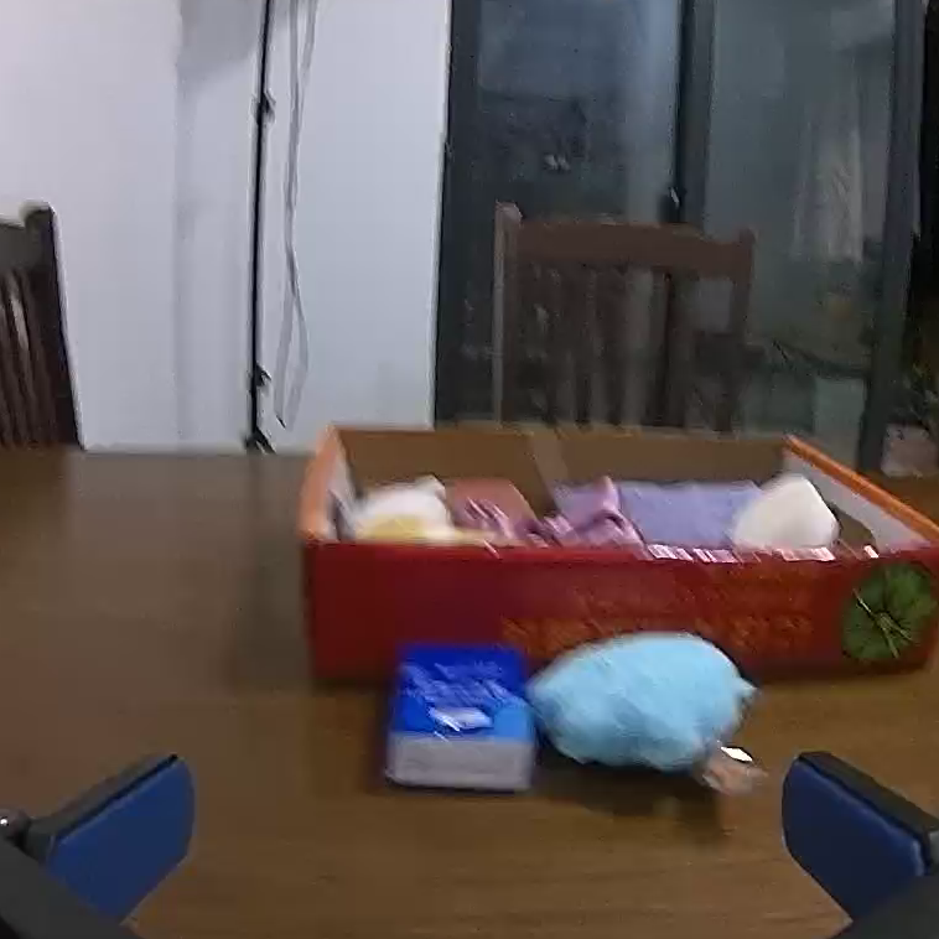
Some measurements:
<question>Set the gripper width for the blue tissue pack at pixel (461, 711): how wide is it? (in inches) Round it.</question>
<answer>Just about 2 inches.</answer>
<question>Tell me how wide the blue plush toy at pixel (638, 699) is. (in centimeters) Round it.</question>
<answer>9 centimeters, roughly.</answer>
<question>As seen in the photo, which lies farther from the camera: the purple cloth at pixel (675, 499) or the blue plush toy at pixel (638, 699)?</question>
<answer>The purple cloth lies farther out.</answer>
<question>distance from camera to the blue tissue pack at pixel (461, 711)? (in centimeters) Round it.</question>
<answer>It's about 36 centimeters away.</answer>
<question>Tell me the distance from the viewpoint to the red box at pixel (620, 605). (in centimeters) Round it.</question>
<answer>Its depth is about 42 centimeters.</answer>
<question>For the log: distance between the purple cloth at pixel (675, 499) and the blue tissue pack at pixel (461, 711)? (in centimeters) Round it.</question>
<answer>Just about 29 centimeters.</answer>
